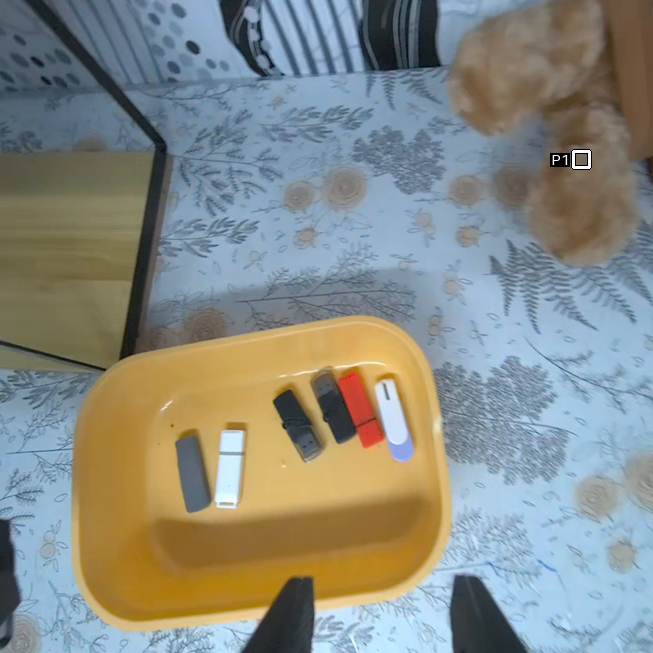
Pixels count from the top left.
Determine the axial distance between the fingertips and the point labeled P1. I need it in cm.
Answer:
21.4 cm
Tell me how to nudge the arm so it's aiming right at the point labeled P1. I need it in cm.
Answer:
Right: 11.9 cm / up: 8.1 cm
